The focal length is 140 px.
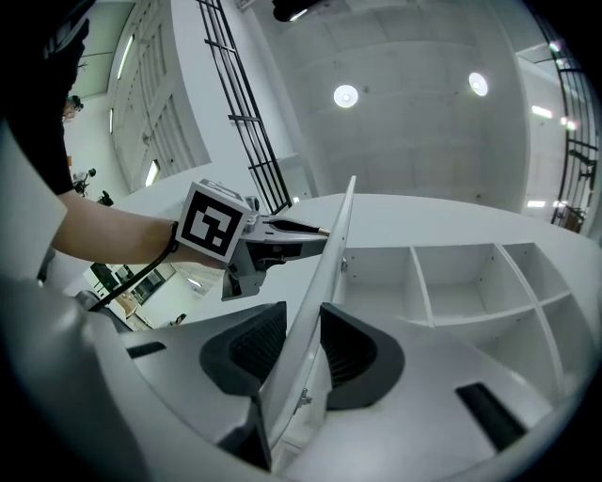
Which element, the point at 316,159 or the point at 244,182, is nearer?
the point at 244,182

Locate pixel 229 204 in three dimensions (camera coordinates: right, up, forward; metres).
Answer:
(-0.071, 0.029, 0.126)

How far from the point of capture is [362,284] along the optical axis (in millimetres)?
692

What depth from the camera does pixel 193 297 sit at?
4.46m

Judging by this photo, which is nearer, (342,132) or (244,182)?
(244,182)

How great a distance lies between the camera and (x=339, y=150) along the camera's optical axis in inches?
160.28

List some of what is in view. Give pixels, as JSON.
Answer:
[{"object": "empty shelf bays", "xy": [461, 283]}]

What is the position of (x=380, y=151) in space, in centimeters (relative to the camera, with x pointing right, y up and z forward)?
(236.1, 257.7, 369.4)

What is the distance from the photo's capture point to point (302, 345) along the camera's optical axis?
0.09 m

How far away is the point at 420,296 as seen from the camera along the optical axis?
0.34 m

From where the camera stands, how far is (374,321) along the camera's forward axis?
0.07 metres

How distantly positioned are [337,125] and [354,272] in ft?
15.26

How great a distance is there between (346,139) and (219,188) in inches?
192.48

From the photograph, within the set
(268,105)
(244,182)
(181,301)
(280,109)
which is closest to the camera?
(244,182)

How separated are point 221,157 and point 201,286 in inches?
187.48

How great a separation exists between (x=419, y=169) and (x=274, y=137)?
4.34 m

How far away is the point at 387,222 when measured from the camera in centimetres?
117.0

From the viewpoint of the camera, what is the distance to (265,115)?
8.346 ft
